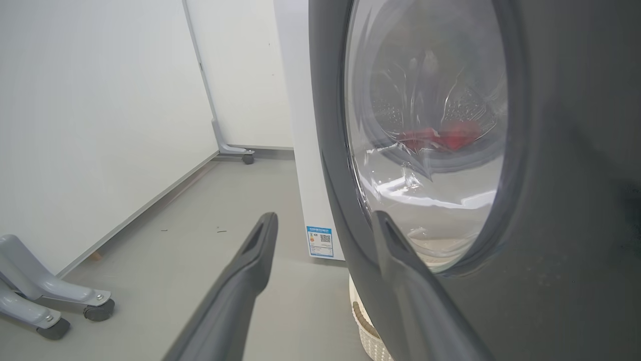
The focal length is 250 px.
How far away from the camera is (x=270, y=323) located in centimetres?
51.9

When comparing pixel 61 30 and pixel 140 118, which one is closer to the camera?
pixel 61 30

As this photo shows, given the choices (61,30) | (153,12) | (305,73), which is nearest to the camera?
(305,73)

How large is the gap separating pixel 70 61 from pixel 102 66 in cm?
8.3

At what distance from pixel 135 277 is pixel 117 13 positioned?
2.533 feet

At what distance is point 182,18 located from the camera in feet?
2.972

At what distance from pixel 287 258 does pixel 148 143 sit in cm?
64.6

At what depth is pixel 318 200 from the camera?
0.534 m

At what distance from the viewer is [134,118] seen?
0.796 m

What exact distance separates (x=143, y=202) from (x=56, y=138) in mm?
332

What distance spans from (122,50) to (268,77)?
0.466 meters

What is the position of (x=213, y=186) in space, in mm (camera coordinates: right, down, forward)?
(-433, 41, 1019)

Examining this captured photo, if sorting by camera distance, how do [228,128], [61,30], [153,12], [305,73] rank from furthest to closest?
[228,128], [153,12], [61,30], [305,73]

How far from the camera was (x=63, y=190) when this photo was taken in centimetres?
63.4

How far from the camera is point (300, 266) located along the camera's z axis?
637 millimetres

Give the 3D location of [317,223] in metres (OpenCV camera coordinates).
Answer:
(0.001, 0.108, 0.569)

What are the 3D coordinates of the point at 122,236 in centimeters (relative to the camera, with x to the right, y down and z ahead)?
(-65.0, 19.9, 80.3)

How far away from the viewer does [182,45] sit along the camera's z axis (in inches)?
36.22

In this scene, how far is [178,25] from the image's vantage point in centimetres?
89.4

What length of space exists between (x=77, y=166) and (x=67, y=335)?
0.427 meters

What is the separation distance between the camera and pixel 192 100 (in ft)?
3.282

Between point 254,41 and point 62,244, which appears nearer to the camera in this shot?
point 62,244

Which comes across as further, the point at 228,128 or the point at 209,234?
the point at 228,128
